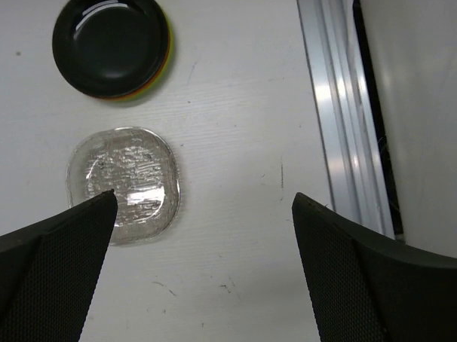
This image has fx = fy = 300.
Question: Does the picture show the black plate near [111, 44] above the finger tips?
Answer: yes

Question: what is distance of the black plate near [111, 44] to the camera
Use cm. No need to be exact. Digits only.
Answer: 38

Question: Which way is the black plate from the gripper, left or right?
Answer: left

